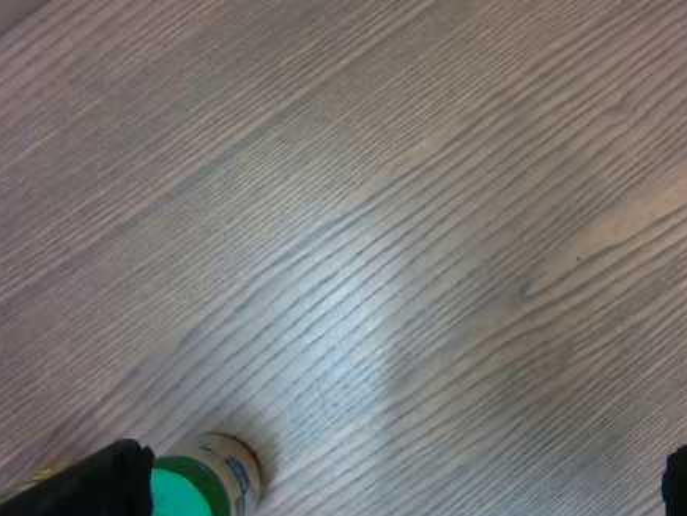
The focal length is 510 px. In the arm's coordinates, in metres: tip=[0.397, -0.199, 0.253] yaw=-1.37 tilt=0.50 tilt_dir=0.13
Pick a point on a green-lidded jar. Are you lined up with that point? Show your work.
Green-lidded jar: pixel (207, 475)
Where the gripper would land: (408, 359)
Gap right in the picture ≈ -0.110 m
Gap up in the picture ≈ -0.058 m
Picture right, in the arm's axes = (cos(yaw), sin(yaw)) = (cos(-1.37), sin(-1.37)) = (0.199, -0.980)
Picture up, in the arm's axes = (-sin(yaw), cos(yaw)) = (0.980, 0.199)
Move = gap right × picture right + gap up × picture up = -0.110 × (0.199, -0.980) + (-0.058) × (0.980, 0.199) = (-0.079, 0.096) m
Goal = tip + move = (0.397, -0.199) + (-0.079, 0.096) = (0.318, -0.103) m
Distance to move = √((-0.079)² + 0.096²) = 0.124 m
Lined up (within 0.02 m)? 0.124 ≥ 0.02, so no
